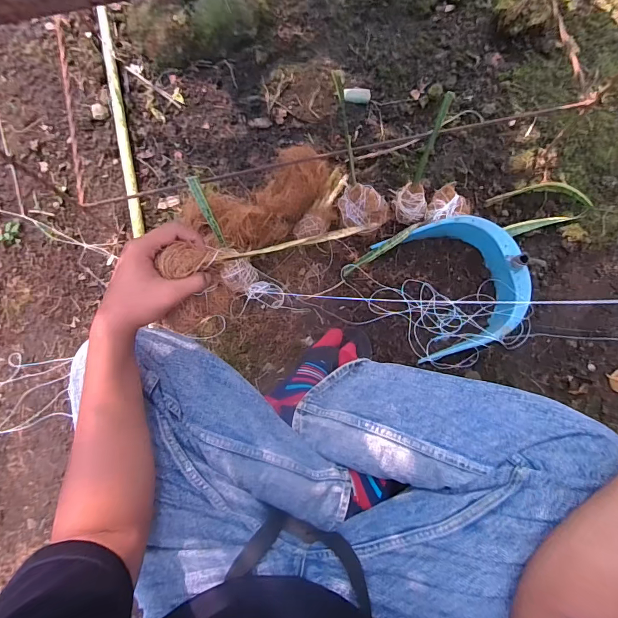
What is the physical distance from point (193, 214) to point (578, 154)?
0.803m

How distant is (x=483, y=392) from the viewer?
21.30 inches

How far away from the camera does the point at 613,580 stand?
13.32 inches

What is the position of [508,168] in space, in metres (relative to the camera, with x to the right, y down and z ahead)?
(0.419, -0.296, 0.800)

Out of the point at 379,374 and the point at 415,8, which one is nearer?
the point at 379,374

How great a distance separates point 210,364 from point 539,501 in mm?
446

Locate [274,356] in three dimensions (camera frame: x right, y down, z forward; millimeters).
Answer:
(-66, 92, 736)

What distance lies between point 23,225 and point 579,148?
1178 millimetres

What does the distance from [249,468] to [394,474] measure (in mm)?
203

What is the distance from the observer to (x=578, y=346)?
753 mm

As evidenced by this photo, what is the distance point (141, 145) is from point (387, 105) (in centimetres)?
53.7

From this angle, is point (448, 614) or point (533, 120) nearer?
point (448, 614)

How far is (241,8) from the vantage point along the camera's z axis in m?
0.839

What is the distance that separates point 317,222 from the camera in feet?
2.419

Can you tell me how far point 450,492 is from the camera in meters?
0.494

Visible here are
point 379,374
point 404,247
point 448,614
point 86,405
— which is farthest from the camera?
point 404,247

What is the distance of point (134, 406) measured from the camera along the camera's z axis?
0.418 m

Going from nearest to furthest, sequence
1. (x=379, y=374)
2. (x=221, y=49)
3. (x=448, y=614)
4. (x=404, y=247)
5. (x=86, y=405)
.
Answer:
(x=86, y=405) → (x=448, y=614) → (x=379, y=374) → (x=404, y=247) → (x=221, y=49)

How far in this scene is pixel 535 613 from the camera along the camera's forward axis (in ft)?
1.179

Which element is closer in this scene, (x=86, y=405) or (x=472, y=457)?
(x=86, y=405)

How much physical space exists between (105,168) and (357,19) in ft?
2.131

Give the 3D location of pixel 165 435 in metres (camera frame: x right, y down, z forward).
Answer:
(-0.179, 0.158, 0.475)

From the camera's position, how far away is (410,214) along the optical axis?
2.425 feet
